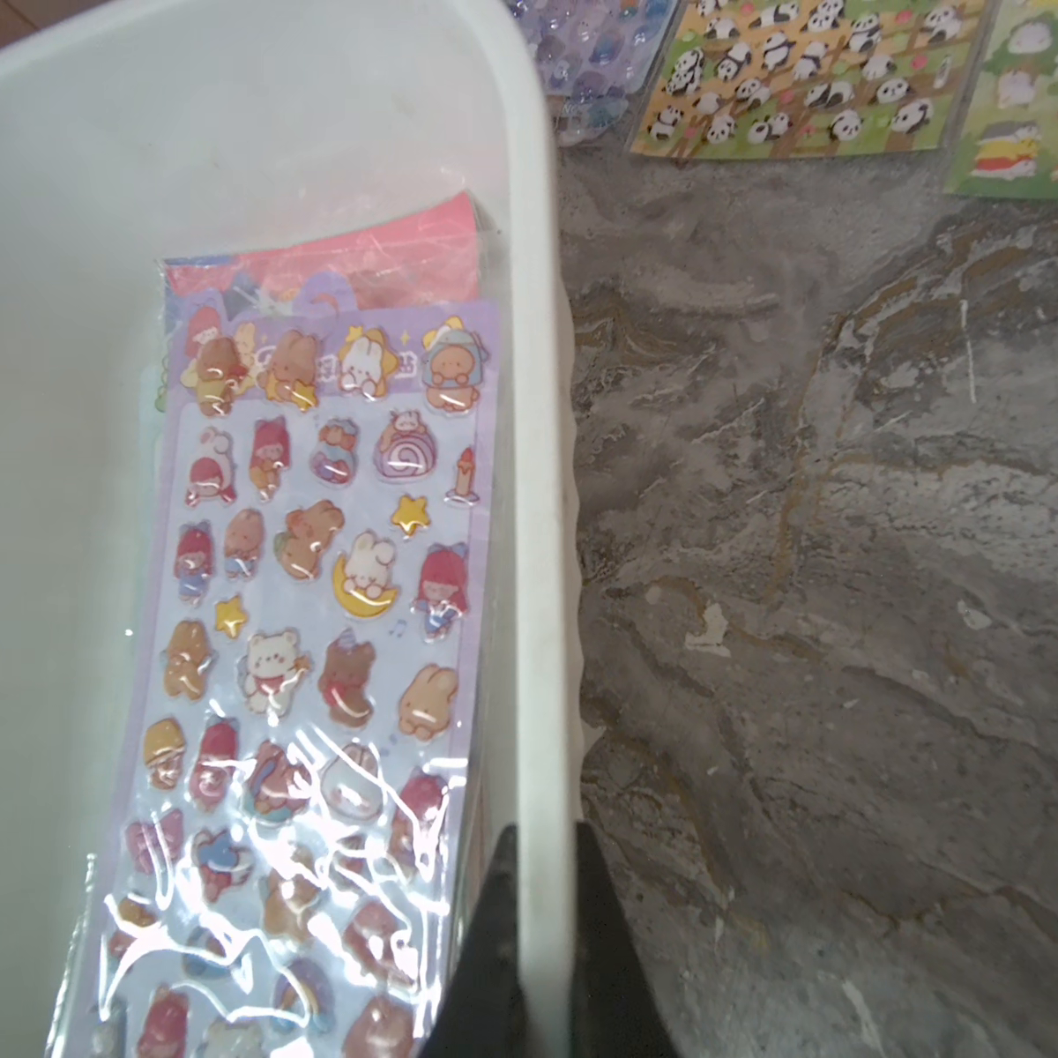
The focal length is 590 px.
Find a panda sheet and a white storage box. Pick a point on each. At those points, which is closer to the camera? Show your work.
Panda sheet: at (800, 78), depth ≈ 19.4 cm
White storage box: at (176, 126), depth ≈ 13.3 cm
Comparison: 13.3 < 19.4
Closer to the camera: white storage box
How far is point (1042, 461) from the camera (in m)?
0.141
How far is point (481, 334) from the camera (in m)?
0.134
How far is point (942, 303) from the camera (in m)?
0.159
